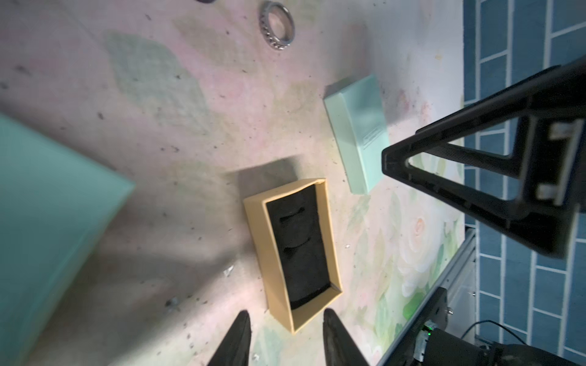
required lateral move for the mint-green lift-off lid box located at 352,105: right
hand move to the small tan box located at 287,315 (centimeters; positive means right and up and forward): 0.1, -2.2, 1.3
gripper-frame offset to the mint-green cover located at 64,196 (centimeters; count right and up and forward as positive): -6.5, 6.1, -0.9
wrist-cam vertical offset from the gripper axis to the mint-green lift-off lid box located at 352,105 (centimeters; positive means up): 7.5
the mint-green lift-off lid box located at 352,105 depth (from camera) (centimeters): 15.0
